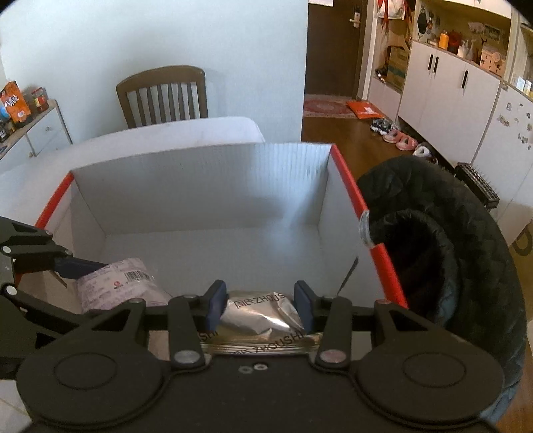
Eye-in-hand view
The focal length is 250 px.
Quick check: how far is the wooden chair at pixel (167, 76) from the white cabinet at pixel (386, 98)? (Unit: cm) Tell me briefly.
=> approx 220.9 cm
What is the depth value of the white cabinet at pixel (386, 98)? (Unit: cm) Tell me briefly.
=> Somewhere near 210.0 cm.
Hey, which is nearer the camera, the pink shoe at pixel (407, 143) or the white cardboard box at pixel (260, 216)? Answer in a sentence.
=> The closer one is the white cardboard box.
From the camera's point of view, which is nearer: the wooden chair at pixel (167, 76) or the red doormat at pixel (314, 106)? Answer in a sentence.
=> The wooden chair is closest.
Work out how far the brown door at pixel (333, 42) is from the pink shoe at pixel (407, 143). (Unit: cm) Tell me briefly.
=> ~138.2 cm
